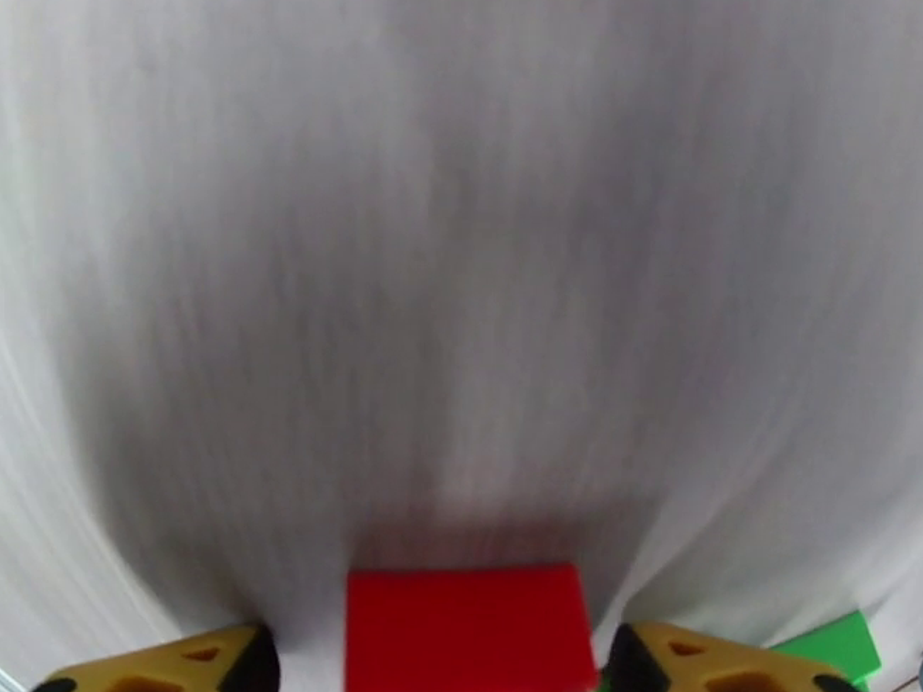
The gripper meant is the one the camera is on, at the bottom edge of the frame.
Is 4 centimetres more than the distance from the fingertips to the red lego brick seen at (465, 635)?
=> Yes
